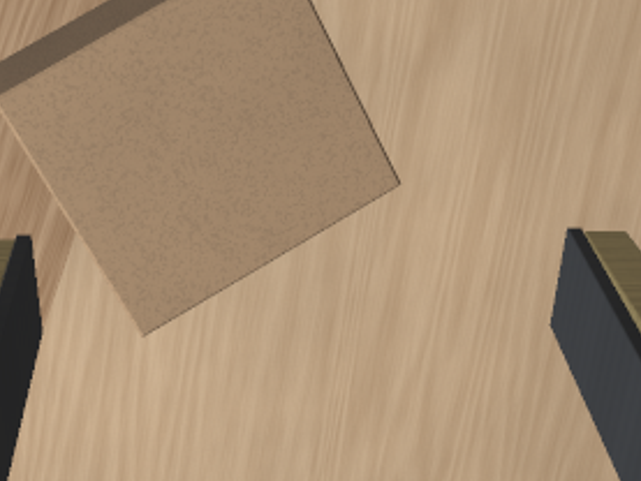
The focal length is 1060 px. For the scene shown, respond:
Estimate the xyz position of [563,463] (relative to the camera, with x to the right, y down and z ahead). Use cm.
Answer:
(8.0, 7.4, 36.1)

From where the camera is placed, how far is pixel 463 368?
0.339 metres

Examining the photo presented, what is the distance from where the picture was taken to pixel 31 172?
27.9cm

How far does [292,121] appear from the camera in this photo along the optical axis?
0.242 metres

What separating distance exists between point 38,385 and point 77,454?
0.025 metres

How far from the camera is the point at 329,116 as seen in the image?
24.4cm

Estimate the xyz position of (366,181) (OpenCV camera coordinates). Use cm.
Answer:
(1.1, -1.4, 25.2)

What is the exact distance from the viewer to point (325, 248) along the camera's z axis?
0.312 metres

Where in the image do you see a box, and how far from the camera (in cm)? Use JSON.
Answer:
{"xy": [195, 126], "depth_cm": 23.5}

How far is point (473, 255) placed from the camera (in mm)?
328

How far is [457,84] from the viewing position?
309mm

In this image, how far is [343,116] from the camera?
0.245 m
